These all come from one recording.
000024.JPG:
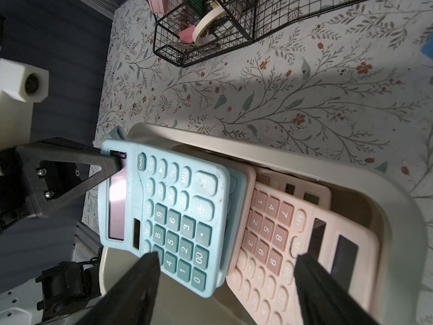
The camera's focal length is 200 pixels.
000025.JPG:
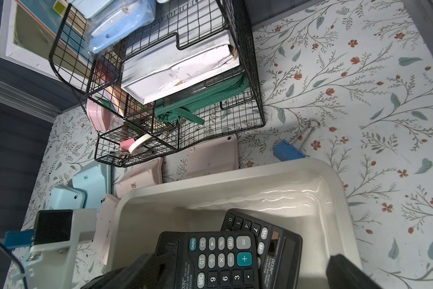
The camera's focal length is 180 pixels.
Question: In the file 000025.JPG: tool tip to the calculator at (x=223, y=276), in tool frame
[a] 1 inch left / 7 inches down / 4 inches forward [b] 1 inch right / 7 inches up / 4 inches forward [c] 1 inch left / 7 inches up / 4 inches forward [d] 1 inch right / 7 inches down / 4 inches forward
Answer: [a]

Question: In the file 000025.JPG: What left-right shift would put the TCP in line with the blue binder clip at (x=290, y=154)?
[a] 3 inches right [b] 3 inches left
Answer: [a]

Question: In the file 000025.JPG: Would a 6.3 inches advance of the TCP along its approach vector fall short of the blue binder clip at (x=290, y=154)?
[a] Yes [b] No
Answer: [a]

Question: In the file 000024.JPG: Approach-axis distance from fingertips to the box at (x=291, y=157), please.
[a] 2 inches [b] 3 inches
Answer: [a]

